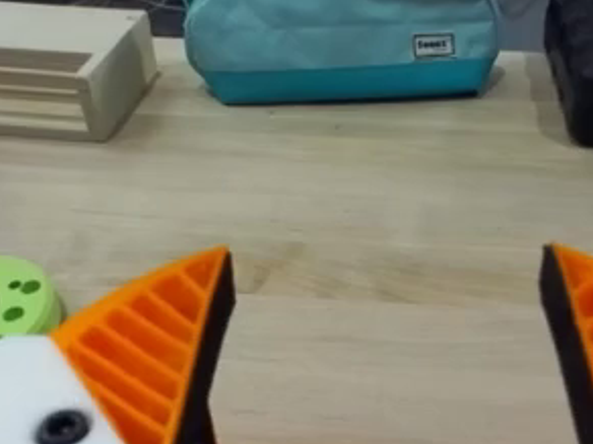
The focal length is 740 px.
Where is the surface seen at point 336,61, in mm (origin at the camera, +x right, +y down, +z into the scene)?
(30, -120, 554)

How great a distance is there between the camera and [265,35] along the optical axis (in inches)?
21.72

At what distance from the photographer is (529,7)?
1414 millimetres

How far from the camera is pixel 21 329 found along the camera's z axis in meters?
0.38

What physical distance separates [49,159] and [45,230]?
7.9 cm

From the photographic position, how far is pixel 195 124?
0.56 m

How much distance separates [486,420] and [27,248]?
0.28 meters

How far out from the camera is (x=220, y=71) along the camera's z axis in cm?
56.4

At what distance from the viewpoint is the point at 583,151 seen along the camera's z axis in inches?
19.81

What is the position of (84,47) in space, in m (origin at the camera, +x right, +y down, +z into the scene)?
(-0.148, -0.123, 0.544)

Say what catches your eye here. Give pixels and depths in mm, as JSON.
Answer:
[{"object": "teal pouch", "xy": [336, 21], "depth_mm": 547}]

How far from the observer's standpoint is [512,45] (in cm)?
134.3

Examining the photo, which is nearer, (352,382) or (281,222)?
(352,382)

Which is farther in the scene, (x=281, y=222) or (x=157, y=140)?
(x=157, y=140)

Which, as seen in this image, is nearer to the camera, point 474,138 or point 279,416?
point 279,416

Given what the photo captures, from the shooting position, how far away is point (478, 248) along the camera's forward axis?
16.90 inches

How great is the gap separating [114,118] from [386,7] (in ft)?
0.70

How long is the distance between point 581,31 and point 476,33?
0.257ft
